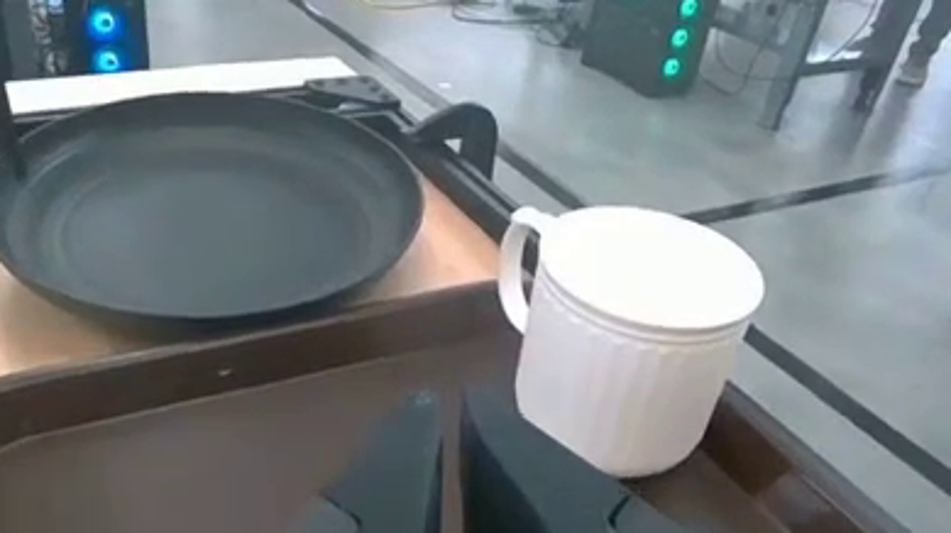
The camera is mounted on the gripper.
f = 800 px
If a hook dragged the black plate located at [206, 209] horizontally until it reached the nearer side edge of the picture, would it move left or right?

Left.

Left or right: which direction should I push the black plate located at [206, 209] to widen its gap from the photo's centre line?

Left.

